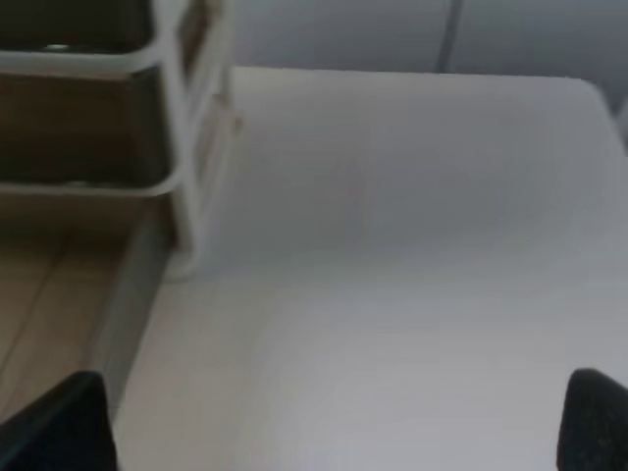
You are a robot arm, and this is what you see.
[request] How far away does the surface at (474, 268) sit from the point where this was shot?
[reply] 464 millimetres
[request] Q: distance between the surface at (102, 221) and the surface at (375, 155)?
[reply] 250 millimetres
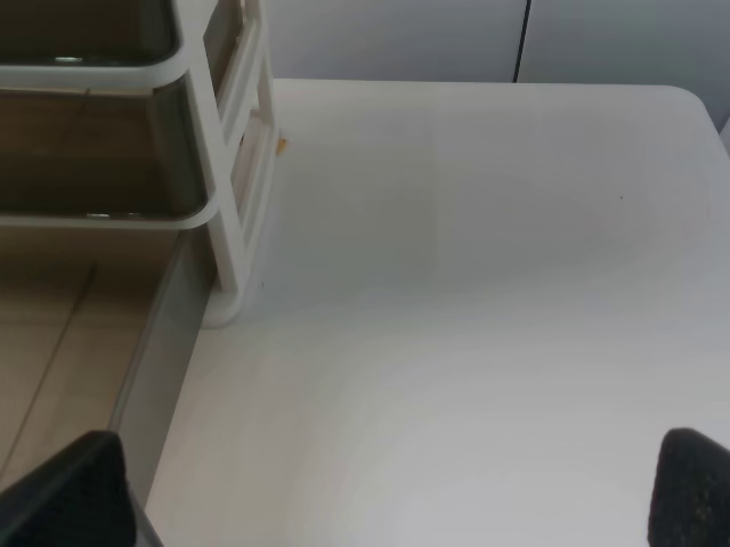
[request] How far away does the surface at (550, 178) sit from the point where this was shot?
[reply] 553 millimetres
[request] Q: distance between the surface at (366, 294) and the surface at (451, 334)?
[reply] 65 millimetres
